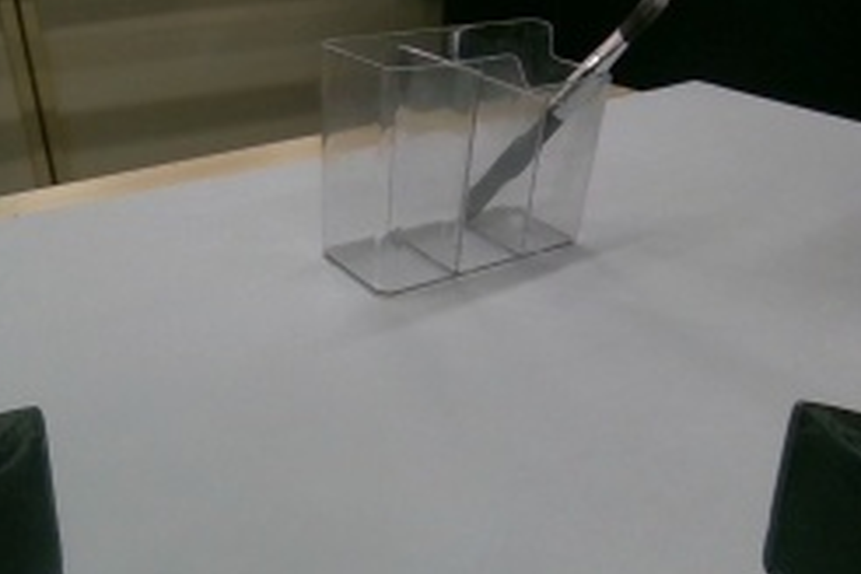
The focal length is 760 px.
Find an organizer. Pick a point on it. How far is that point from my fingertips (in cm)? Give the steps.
Where the fingertips would meet: pixel (401, 436), depth ≈ 11.4 cm
Organizer: pixel (435, 96), depth ≈ 30.1 cm
Forward = object depth - fingertip depth = 30.1 - 11.4 = 18.7 cm
Right of the fingertips ≈ 2.9 cm
Down from the fingertips ≈ -12.2 cm
Distance = √(forward² + right² + down²) = √(18.7² + 2.9² + (-12.2)²) = 22.5 cm
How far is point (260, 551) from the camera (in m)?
0.22
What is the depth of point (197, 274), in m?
0.36
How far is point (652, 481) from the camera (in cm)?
24.9
